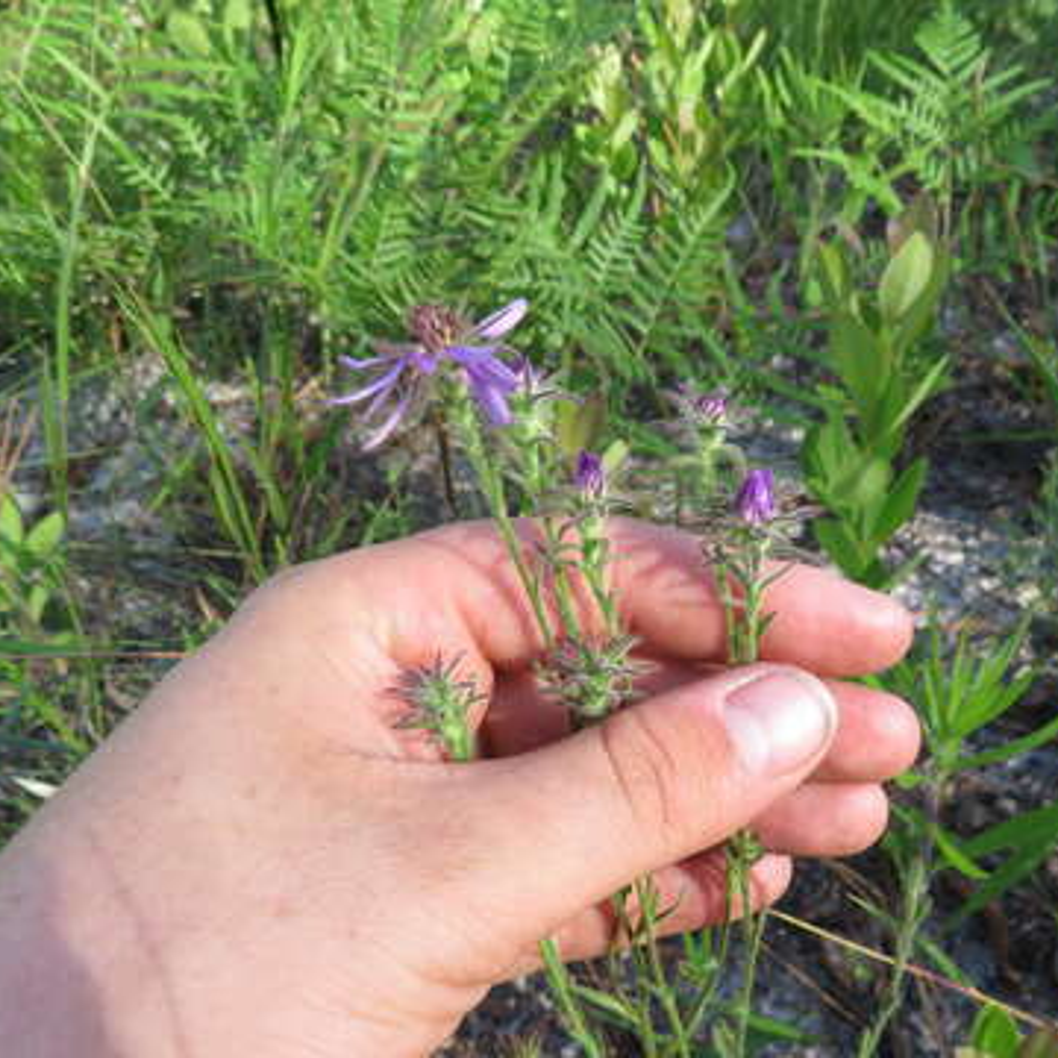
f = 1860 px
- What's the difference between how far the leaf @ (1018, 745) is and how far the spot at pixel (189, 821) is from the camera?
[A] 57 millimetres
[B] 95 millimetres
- [A]
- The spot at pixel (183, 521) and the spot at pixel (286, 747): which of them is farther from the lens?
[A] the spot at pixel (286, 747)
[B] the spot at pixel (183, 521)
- [B]
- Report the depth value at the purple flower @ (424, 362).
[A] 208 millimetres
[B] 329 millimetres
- [B]
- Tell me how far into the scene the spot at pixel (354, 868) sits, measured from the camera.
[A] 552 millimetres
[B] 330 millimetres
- [B]
